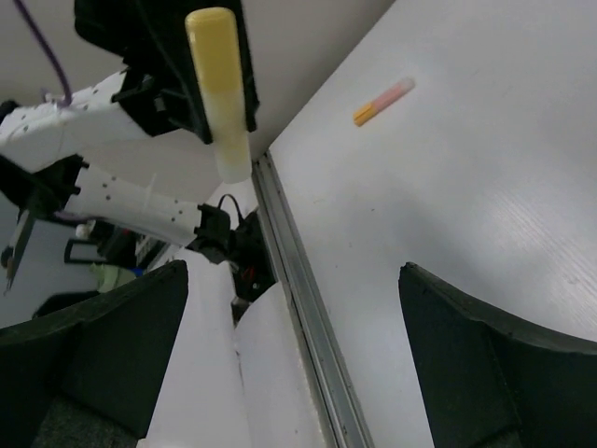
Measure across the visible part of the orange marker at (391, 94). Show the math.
Real size ≈ 11.7 cm
Edges: (354, 121), (412, 80)
Size in the image = sqrt((412 - 354)^2 + (121 - 80)^2) = 71 px
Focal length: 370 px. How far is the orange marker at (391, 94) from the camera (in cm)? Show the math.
Depth = focal length * real size / size in the image = 370 * 11.7 / 71 = 61.0 cm
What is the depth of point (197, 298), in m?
0.85
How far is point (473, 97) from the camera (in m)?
0.50
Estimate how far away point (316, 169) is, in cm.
70.0
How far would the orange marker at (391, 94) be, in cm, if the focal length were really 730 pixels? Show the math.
Depth = focal length * real size / size in the image = 730 * 11.7 / 71 = 120.3 cm
